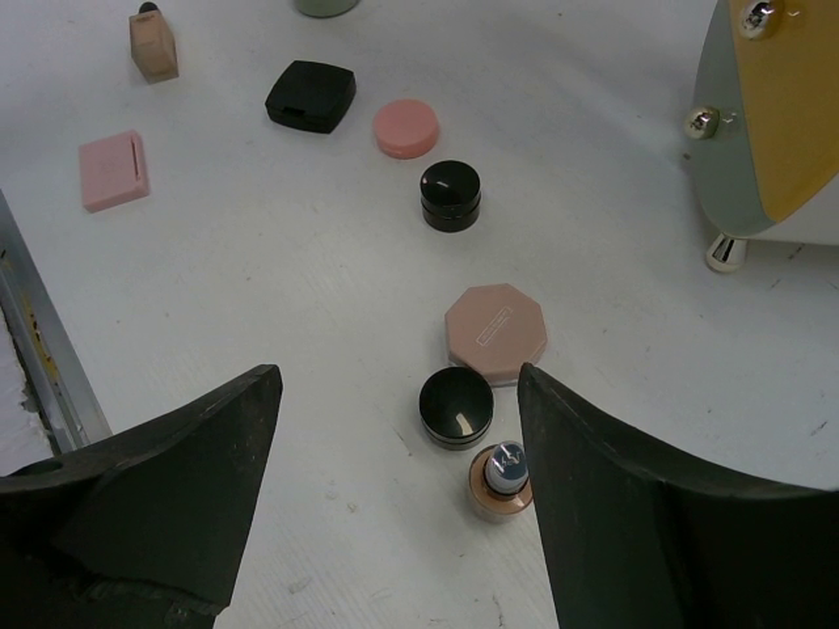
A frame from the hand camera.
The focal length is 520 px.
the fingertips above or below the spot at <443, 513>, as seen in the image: Above
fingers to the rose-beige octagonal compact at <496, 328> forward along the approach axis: 12.6 cm
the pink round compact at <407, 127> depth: 43.2 cm
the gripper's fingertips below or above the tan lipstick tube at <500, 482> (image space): Above
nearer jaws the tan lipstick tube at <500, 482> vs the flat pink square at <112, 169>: The tan lipstick tube
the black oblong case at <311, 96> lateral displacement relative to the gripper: Left: 9.2 cm
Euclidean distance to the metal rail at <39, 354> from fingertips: 36.7 cm
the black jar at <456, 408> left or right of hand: Right
